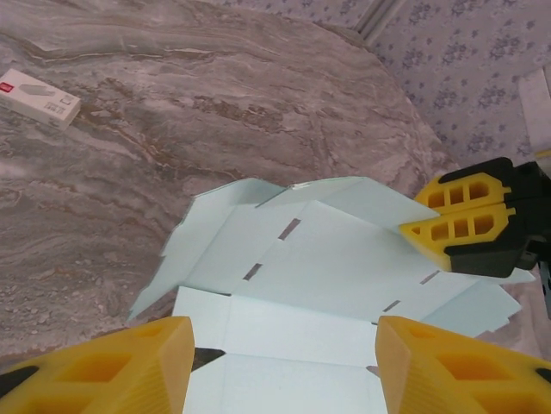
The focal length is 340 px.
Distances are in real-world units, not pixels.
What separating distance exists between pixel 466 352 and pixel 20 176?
11.89 inches

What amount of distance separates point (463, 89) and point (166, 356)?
763 millimetres

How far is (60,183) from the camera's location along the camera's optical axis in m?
0.264

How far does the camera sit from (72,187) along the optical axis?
0.876ft

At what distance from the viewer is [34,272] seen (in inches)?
8.88

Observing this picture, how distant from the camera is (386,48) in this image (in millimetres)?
770

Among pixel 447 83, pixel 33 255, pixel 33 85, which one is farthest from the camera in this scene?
pixel 447 83

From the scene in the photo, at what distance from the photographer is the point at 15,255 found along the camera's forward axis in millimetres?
225

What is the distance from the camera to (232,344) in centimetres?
23.7

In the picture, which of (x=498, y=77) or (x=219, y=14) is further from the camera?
(x=498, y=77)

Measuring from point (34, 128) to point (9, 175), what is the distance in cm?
4.9

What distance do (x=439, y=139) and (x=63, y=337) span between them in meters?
0.671

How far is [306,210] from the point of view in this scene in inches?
7.86

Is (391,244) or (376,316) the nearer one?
(391,244)

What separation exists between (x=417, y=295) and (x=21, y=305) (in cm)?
28.8

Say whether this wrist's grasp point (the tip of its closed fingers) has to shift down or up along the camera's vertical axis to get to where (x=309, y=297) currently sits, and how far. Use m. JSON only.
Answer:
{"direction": "down", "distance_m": 0.036}

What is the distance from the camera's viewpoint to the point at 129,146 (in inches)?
12.27

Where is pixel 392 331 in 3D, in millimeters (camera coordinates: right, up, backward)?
(27, -30, -81)

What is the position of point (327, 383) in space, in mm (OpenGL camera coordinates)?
(38, -141, -270)

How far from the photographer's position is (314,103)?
1.650ft

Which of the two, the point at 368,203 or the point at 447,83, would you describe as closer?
the point at 368,203

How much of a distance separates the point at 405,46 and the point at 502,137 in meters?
0.285

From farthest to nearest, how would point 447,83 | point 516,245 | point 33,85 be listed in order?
point 447,83
point 33,85
point 516,245

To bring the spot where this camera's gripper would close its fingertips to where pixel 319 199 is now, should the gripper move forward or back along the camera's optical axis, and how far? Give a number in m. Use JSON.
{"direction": "forward", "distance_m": 0.100}

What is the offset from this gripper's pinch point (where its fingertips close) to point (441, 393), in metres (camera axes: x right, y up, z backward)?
(0.026, 0.003, 0.036)

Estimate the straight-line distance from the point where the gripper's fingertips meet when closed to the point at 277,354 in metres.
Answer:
0.178

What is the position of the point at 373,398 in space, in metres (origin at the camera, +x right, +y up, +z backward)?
(0.080, -0.164, -0.287)
